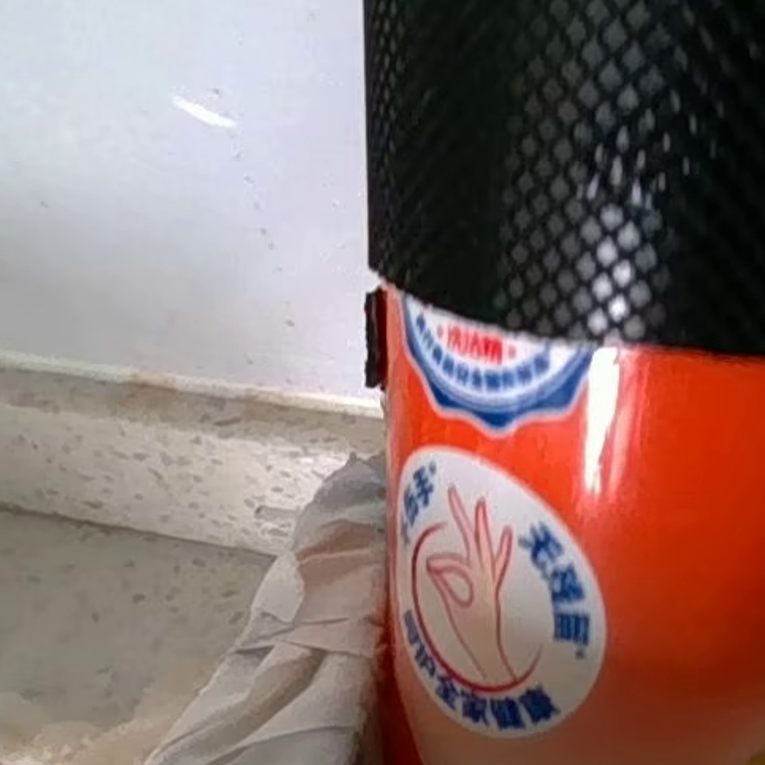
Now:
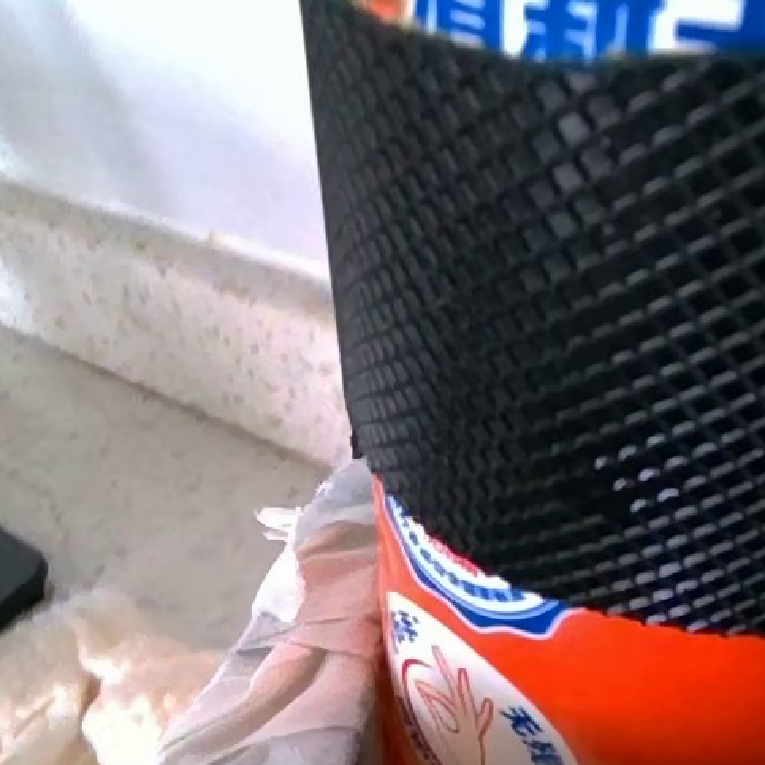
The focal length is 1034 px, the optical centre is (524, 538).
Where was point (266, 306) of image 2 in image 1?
[71, 412]
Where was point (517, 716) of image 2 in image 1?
moved
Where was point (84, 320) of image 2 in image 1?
out of view
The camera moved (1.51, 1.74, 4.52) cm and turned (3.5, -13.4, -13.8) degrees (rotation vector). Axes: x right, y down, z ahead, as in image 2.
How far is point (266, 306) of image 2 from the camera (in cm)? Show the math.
In image 1: (71, 412)
Lens distortion: small
Corrected for the turn = (71, 412) rotated by (-3.5, 13.4, 13.8) degrees = (369, 413)
Parallax in y = 413 - 306 = 107 px
Pixels from centre = 413 - 538 = -125 px
Depth = (focal length · move down - pixels from centre · move ahead) / parallax = (1034 · 1.74 - (-125) · 4.52) / 107 = (1799.16 - (-565)) / 107 = 2364.16 / 107 = 22.1 cm
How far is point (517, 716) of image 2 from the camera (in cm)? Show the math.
In image 1: it moved, so can't triangulate
Depth ≈ 8.5 cm
